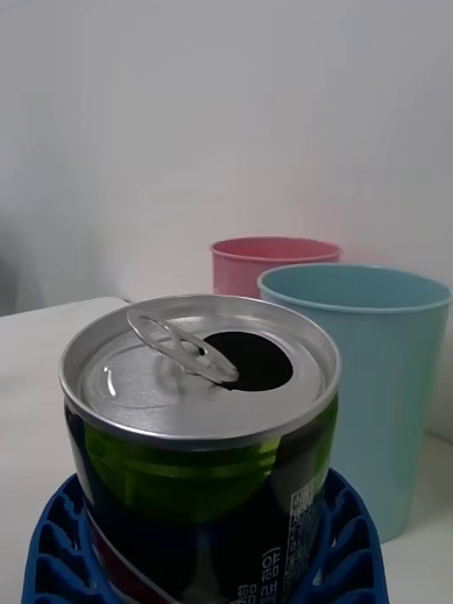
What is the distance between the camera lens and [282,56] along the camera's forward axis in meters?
0.63

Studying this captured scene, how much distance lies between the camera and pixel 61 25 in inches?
42.65

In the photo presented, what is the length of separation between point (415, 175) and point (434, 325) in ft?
0.83

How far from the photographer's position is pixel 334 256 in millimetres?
577

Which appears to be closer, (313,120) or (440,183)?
(440,183)

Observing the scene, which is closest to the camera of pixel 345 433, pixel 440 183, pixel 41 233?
pixel 345 433

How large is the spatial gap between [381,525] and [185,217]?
625mm

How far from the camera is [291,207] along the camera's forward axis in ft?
2.21

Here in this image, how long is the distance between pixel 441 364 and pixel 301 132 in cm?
35.2

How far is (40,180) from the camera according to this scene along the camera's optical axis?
4.491 ft

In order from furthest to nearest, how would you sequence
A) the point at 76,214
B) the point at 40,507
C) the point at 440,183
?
the point at 76,214 → the point at 440,183 → the point at 40,507

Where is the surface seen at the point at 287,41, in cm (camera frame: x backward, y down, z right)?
(-62.4, -34.8, 8.0)

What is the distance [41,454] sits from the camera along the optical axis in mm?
511

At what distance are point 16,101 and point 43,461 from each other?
1.27 meters

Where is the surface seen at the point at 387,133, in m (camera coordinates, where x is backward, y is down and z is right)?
(-0.547, -0.196, 0.186)

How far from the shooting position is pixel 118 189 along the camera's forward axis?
103.6 cm

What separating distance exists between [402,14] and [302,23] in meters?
0.14

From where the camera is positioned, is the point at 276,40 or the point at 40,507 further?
the point at 276,40

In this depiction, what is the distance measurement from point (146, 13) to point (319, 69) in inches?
16.64

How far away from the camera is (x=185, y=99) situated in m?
0.80

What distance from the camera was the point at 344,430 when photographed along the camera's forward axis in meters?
0.36

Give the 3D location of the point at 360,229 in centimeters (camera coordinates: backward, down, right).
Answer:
(-59.6, -9.2, 17.0)

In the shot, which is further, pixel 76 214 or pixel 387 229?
pixel 76 214
